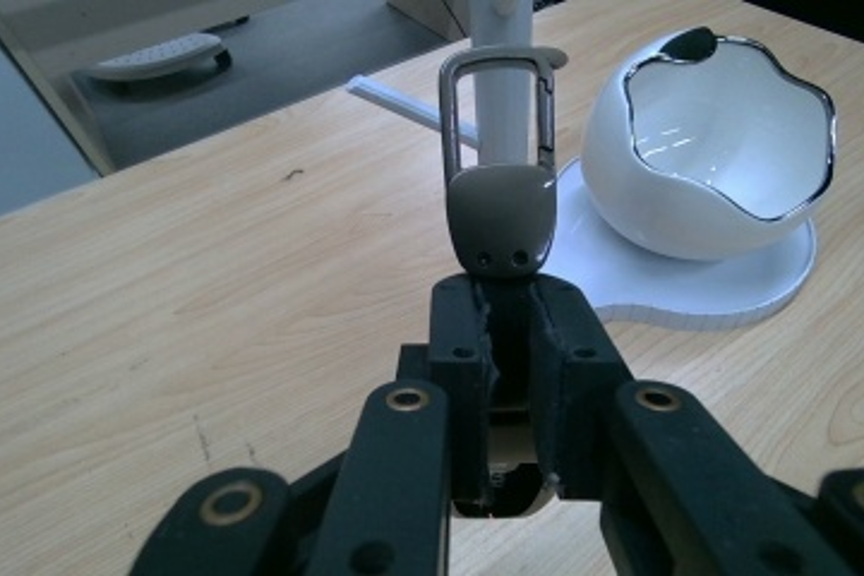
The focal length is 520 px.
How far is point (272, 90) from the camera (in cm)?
166.2
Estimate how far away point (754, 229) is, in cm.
26.0
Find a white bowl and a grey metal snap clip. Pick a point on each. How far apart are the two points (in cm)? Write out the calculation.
White bowl: at (709, 157), depth: about 34.2 cm
Grey metal snap clip: at (500, 195), depth: about 11.3 cm
Gap across the image: about 17.4 cm
Depth gap = 34.2 - 11.3 = 22.9 cm
Total distance = sqrt(gap across the image^2 + depth gap^2) = sqrt(17.4^2 + 22.9^2) = 28.8 cm
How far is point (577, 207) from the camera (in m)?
0.35
